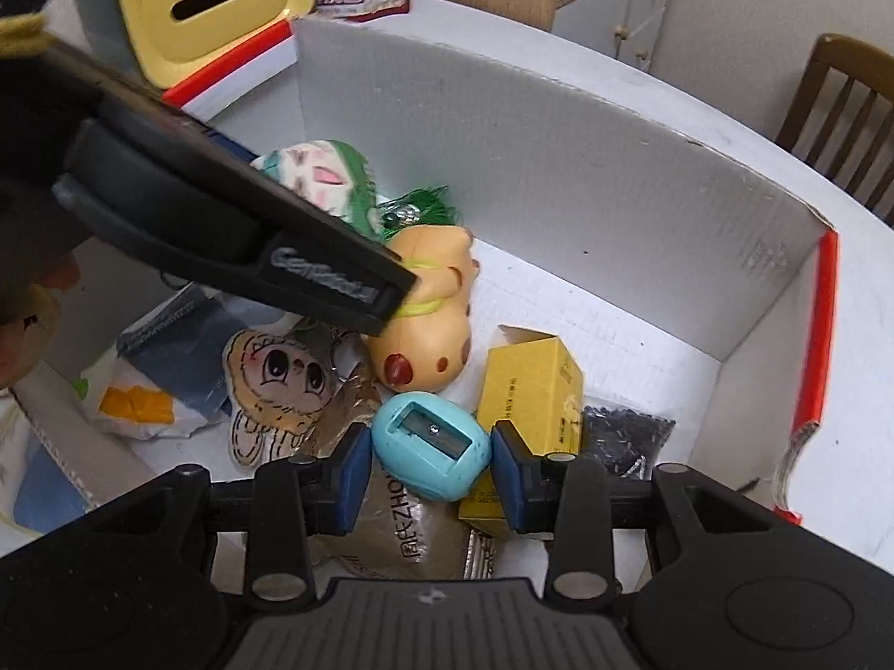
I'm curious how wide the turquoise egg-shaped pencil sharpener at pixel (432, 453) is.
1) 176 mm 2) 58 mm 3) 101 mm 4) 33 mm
4
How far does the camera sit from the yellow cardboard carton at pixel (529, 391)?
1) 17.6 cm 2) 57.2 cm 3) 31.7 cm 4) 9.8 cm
1
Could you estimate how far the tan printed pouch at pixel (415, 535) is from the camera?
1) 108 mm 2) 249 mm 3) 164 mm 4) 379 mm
3
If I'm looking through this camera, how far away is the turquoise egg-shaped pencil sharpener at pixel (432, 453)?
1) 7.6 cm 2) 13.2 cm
2
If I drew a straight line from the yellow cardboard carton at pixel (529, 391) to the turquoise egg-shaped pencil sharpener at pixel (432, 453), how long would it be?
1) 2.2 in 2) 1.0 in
1
